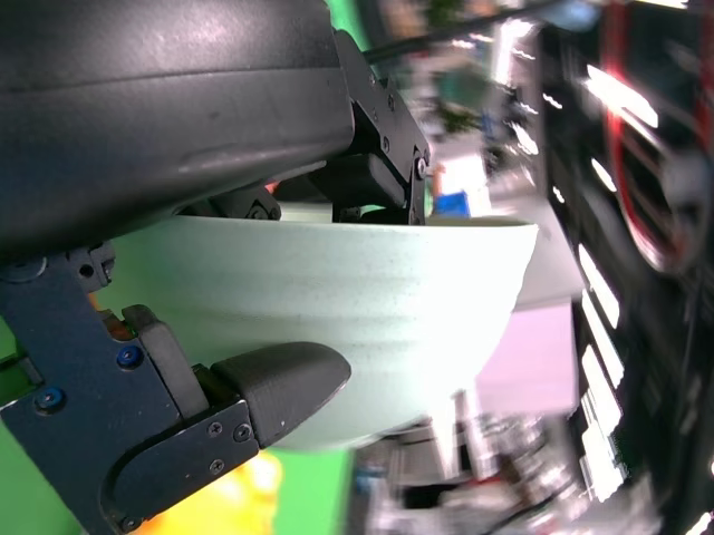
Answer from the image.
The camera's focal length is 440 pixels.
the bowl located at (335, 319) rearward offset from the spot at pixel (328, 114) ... 2.8 centimeters
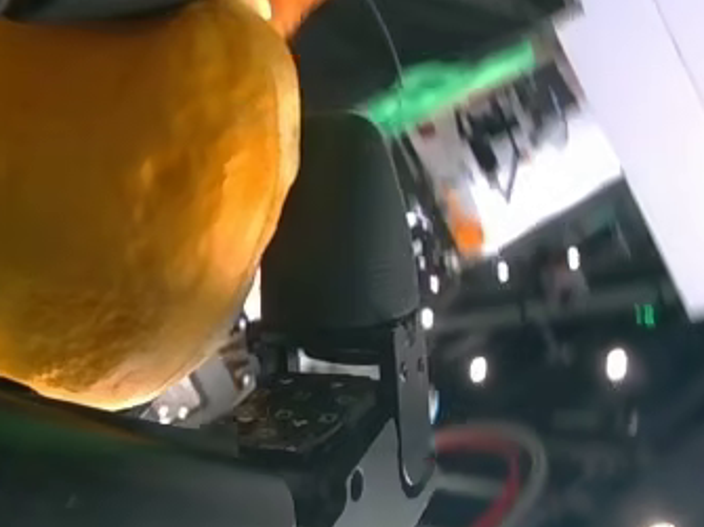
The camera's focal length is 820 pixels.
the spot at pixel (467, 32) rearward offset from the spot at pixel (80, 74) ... 95.3 centimeters
